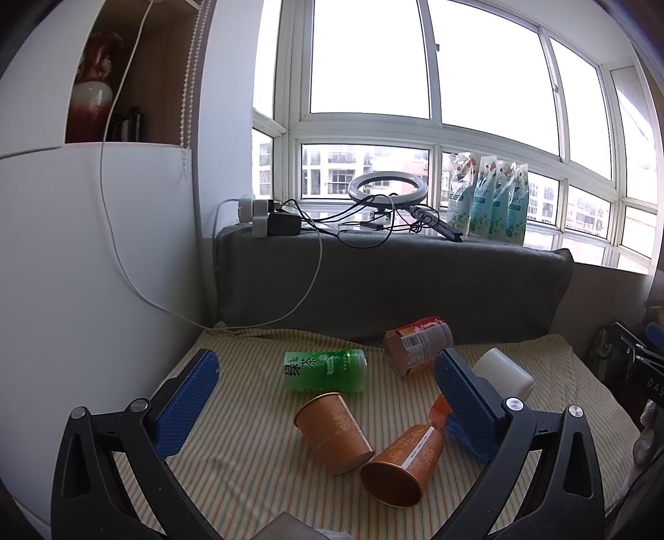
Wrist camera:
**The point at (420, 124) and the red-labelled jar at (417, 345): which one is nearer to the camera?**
The red-labelled jar at (417, 345)

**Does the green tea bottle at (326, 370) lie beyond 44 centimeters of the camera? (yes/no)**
No

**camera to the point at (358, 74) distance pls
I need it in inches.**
38.1 inches

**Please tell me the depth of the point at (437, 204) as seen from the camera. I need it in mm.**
1140 millimeters

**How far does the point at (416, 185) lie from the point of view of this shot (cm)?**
75.5 centimeters

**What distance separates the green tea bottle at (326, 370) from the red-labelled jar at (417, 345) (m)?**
0.143 meters

